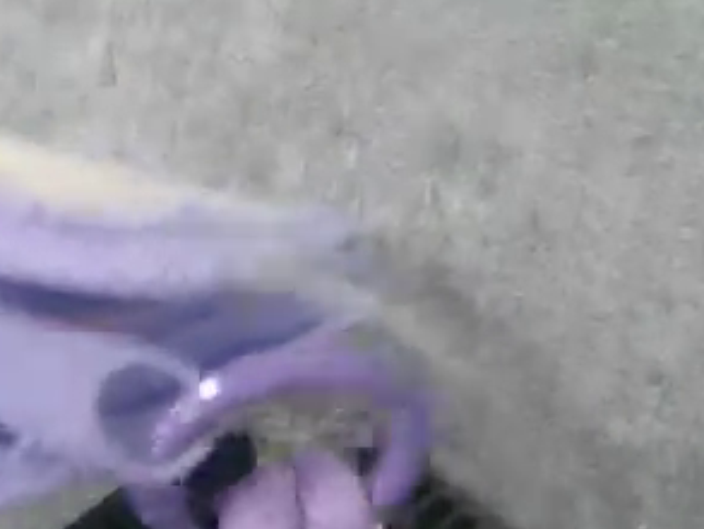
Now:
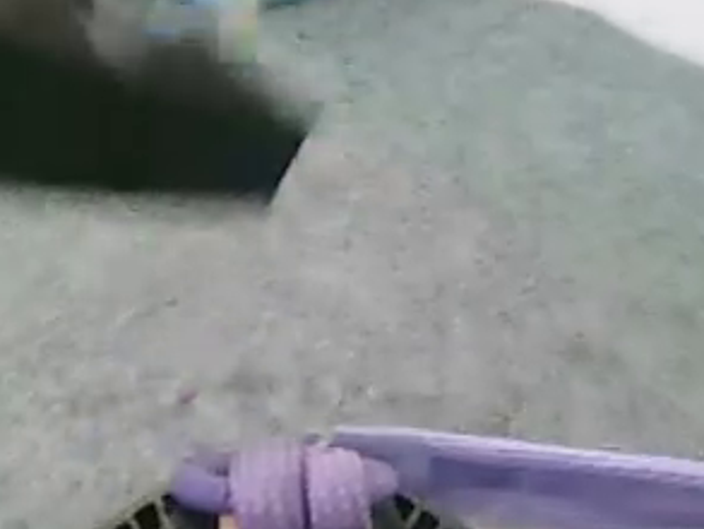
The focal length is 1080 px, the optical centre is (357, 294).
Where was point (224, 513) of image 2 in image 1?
moved
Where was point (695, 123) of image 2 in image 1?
out of view
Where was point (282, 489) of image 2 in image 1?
moved
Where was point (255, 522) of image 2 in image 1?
moved
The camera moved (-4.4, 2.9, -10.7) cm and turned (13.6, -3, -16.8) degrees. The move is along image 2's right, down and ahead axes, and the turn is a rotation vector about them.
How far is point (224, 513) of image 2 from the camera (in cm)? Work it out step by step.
Same point in image 1: it moved, so can't triangulate
Depth ≈ 11.8 cm
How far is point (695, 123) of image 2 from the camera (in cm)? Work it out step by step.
Same point in image 1: out of view, so can't triangulate
Depth ≈ 51.2 cm
